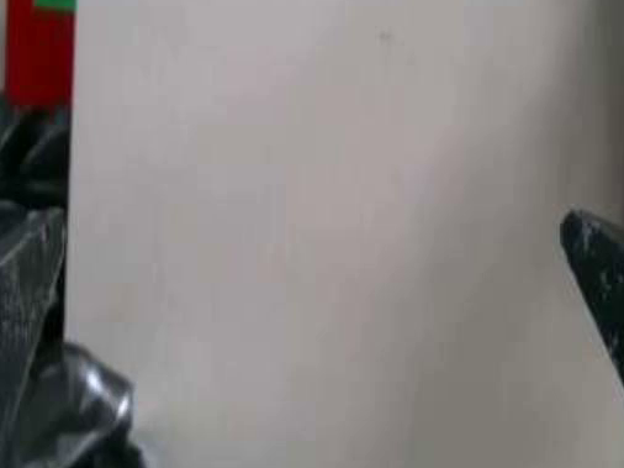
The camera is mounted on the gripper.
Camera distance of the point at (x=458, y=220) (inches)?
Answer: 19.9
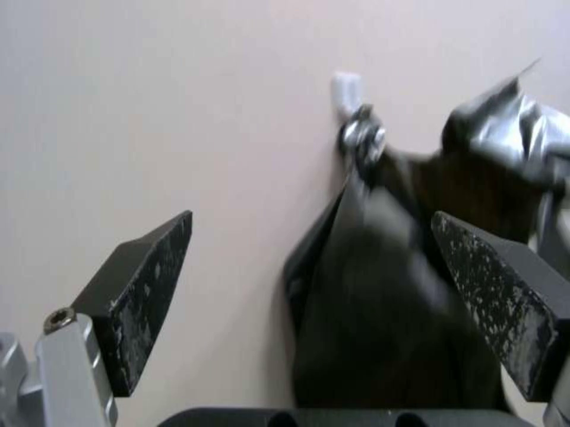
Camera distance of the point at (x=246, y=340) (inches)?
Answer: 13.2
